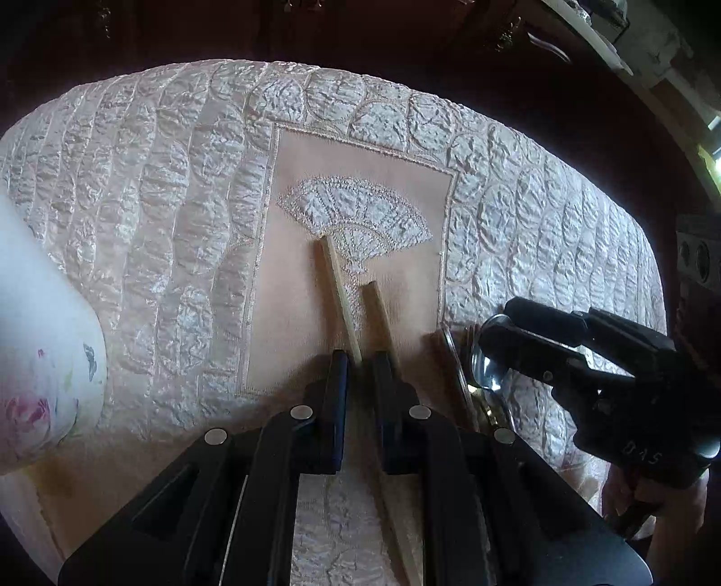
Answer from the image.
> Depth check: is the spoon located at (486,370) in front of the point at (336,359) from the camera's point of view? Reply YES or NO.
NO
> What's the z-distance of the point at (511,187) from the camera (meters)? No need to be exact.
0.15 meters
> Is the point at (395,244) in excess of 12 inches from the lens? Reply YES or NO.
NO
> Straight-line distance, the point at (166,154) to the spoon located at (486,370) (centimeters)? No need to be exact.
21 centimeters
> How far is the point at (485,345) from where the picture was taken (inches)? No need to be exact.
5 inches
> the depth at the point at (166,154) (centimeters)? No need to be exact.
11 centimeters
